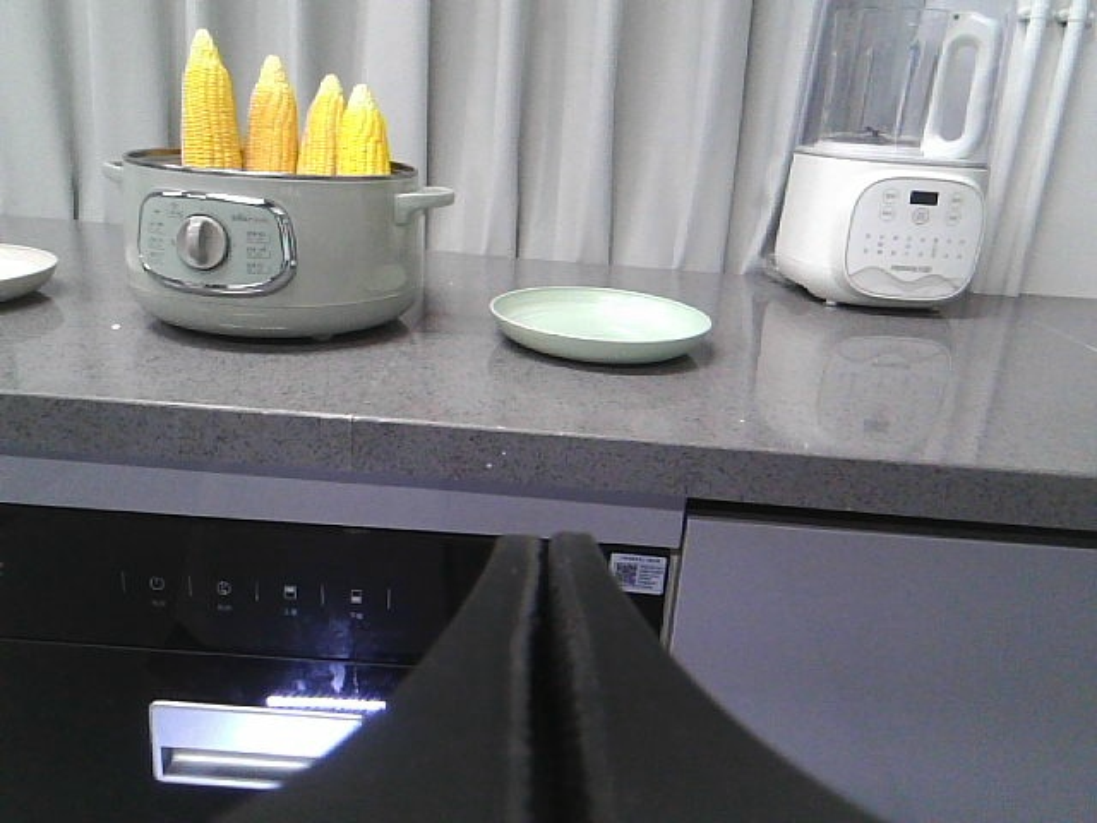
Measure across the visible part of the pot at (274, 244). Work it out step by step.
True span ≈ 12.5 cm
Edges: (268, 337), (279, 174)
Span in the image = sqrt((279 - 268)^2 + (337 - 174)^2) = 163 px
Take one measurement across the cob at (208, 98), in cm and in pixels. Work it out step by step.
True span ≈ 4.3 cm
Edges: (182, 98), (233, 98)
Span in the image = 233 - 182 = 51 px
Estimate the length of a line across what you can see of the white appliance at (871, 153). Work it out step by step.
True span ≈ 21.0 cm
Edges: (801, 142), (986, 171)
Span in the image = sqrt((986 - 801)^2 + (171 - 142)^2) = 187 px
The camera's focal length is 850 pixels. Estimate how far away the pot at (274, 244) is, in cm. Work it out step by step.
Distance = focal length * true span / span in the image = 850 * 12.5 / 163 = 65.2 cm
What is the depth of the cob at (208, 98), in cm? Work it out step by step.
Distance = focal length * true span / span in the image = 850 * 4.3 / 51 = 71.7 cm
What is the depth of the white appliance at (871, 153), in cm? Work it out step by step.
Distance = focal length * true span / span in the image = 850 * 21.0 / 187 = 95.5 cm
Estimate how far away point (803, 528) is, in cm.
58.9
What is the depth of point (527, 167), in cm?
114.5
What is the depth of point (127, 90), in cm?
111.6
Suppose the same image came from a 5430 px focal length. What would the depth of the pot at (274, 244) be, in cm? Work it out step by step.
Distance = focal length * true span / span in the image = 5430 * 12.5 / 163 = 416.4 cm
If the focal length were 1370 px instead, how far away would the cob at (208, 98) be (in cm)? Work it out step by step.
Distance = focal length * true span / span in the image = 1370 * 4.3 / 51 = 115.5 cm
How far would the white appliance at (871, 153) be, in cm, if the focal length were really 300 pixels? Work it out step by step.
Distance = focal length * true span / span in the image = 300 * 21.0 / 187 = 33.7 cm
